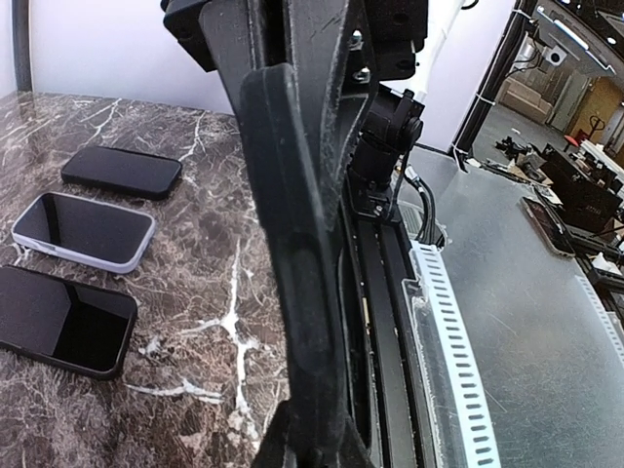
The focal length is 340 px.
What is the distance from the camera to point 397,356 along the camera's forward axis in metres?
0.28

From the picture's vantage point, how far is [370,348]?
0.28 m

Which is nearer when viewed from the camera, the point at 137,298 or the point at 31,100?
the point at 137,298

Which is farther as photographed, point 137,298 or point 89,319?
point 137,298

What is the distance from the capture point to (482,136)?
3.78 metres

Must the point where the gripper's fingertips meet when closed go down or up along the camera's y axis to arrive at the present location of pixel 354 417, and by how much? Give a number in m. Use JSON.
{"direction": "down", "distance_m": 0.084}

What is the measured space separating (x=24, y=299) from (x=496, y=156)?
4.14m

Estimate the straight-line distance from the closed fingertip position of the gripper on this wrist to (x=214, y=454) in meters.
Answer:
0.14

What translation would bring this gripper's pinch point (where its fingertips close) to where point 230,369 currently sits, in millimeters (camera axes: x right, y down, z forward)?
(-58, 47, 143)

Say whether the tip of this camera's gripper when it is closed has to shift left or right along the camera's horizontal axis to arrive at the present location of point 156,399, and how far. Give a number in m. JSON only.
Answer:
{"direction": "left", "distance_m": 0.107}

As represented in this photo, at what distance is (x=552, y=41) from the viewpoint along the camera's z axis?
0.51m

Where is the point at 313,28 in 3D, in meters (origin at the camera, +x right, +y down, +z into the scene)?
(0.003, -0.057, 0.081)

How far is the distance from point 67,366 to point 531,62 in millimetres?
840

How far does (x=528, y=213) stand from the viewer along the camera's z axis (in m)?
0.58

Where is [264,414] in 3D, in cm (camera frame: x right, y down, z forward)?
(-2.8, 12.8, 21.5)

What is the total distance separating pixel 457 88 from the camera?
1.930 feet

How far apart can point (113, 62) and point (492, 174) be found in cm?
87.0

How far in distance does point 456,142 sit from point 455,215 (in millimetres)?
263

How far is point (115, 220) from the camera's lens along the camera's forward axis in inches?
11.72

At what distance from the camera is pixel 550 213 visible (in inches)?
24.04

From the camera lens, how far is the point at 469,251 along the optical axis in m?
0.43

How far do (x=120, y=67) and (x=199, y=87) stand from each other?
0.18 m

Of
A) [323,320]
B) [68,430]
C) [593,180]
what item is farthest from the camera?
[593,180]

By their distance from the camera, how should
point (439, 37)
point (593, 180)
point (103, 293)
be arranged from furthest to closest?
point (593, 180), point (439, 37), point (103, 293)

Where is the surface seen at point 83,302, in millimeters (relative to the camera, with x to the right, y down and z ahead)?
(-178, 54, 226)

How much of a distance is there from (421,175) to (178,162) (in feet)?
1.31

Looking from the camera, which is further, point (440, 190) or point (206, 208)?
point (440, 190)
